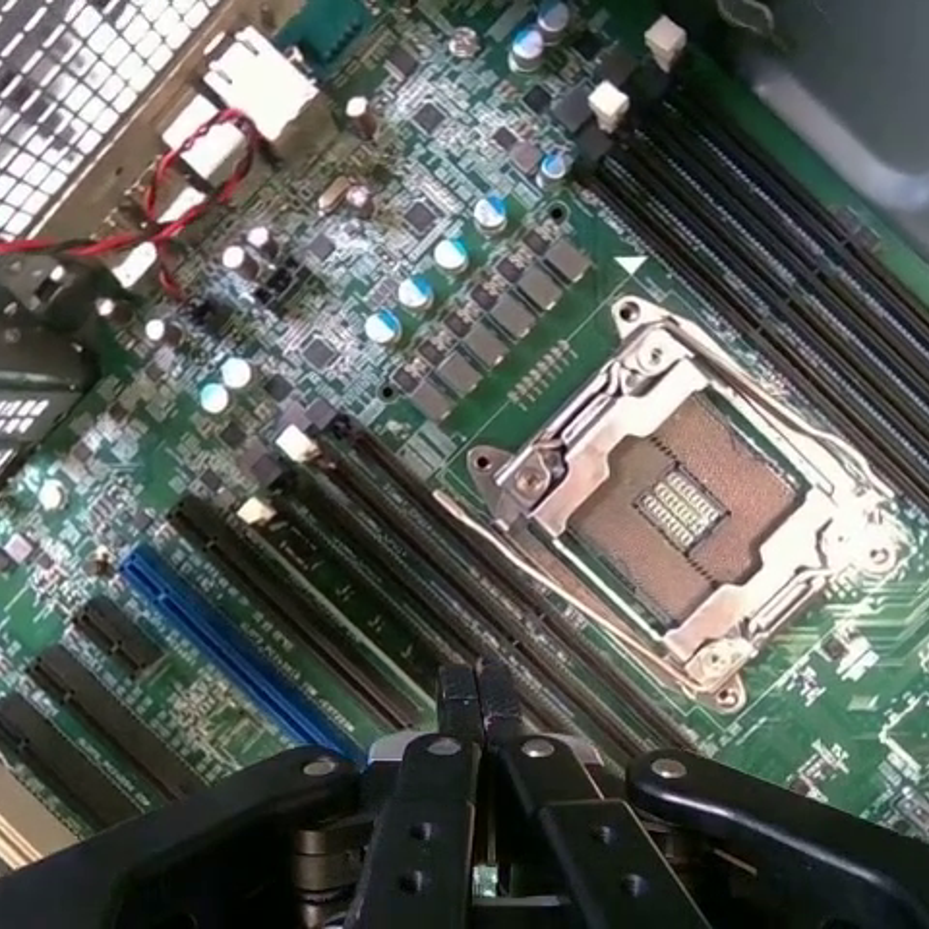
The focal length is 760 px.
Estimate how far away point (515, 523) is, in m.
0.208
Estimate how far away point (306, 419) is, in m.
0.206
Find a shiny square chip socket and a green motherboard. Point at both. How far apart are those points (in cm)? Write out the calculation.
Shiny square chip socket: at (699, 502), depth ≈ 20.5 cm
Green motherboard: at (380, 252), depth ≈ 20.8 cm
Difference across the image ≈ 11.0 cm
Depth difference = 20.8 - 20.5 = 0.3 cm
Straight-line distance = √(difference across the image² + depth difference²) = √(11.0² + 0.3²) = 11.0 cm
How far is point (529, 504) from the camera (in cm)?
20.3
